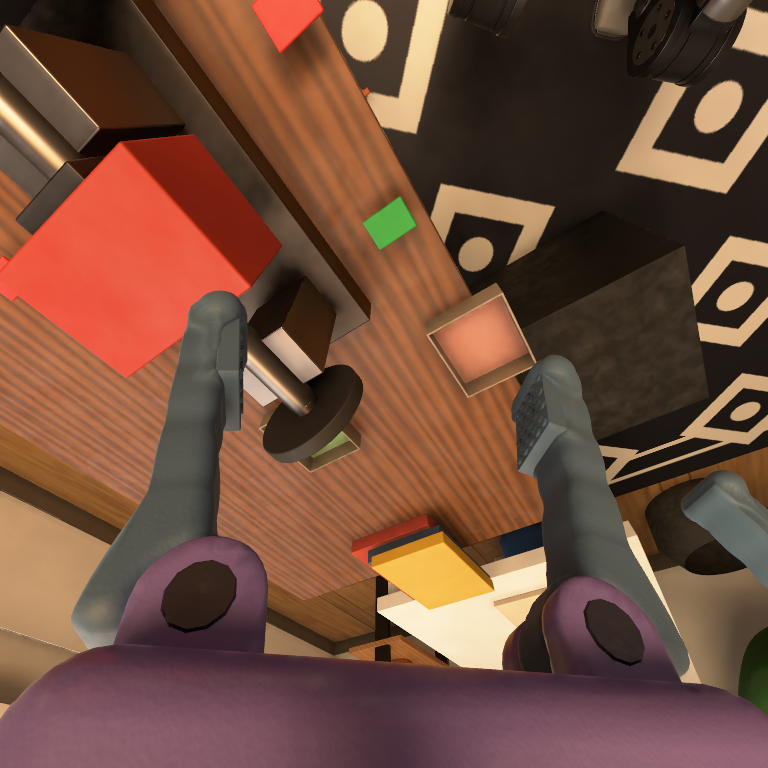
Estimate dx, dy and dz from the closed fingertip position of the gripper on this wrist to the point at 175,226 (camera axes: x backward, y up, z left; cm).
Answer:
(-9.1, 8.7, 13.1)

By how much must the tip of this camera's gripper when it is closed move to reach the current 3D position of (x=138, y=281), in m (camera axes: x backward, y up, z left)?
(-0.111, 0.059, 0.168)

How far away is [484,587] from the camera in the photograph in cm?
80.8

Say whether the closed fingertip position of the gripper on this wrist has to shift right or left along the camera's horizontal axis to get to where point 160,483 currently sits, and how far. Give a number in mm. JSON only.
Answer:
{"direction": "left", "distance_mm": 43}

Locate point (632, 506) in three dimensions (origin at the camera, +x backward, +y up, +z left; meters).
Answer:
(-1.966, -0.657, -1.333)

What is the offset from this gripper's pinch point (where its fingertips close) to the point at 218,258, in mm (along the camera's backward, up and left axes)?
(-103, 72, 110)

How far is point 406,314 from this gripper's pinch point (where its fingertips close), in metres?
0.388

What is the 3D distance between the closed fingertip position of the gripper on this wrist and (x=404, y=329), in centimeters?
39.8

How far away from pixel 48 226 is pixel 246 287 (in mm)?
120

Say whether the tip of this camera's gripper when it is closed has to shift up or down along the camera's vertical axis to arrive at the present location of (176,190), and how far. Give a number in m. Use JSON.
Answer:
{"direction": "up", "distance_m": 0.109}

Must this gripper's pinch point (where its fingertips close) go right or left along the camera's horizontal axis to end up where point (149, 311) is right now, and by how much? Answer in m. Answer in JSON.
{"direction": "left", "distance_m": 0.169}

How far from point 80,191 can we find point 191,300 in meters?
0.081

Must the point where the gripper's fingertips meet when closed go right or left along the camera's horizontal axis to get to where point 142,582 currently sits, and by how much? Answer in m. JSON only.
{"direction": "left", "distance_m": 0.036}

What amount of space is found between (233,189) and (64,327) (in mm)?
163

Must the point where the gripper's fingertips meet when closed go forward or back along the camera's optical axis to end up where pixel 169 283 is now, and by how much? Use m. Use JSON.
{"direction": "forward", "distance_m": 0.112}

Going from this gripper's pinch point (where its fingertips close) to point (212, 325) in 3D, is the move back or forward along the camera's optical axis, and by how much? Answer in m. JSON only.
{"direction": "back", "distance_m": 0.028}

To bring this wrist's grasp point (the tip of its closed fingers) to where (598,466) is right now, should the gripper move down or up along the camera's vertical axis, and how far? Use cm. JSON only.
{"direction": "down", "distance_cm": 3.1}

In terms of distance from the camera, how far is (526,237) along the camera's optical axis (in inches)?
44.51

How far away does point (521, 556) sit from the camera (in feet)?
3.127

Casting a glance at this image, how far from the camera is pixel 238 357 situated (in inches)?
3.85
